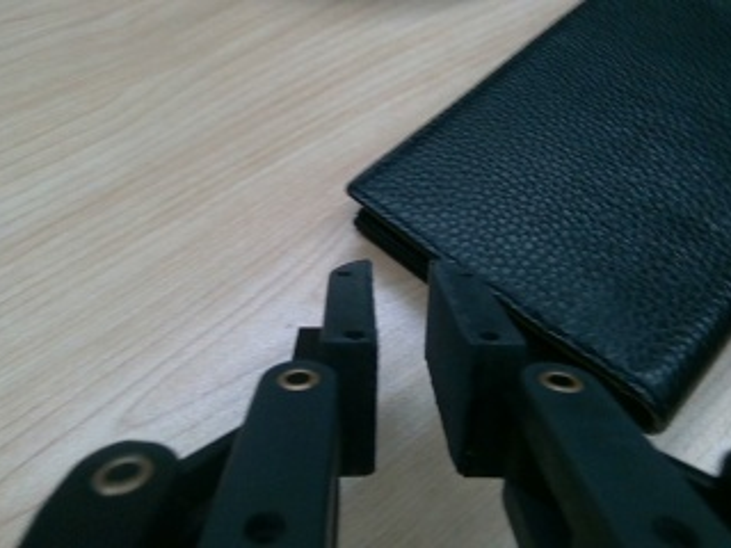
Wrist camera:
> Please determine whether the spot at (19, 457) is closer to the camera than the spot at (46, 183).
Yes.
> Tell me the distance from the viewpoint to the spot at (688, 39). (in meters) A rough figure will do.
0.17 meters.
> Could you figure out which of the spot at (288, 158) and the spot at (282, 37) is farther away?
The spot at (282, 37).
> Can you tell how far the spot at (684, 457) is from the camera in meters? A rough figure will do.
0.11 meters.
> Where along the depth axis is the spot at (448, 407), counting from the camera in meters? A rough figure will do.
0.08 meters.
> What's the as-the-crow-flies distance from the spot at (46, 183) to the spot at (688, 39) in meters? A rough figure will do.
0.23 meters.
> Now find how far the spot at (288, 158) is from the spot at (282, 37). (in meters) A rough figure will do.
0.07 meters.
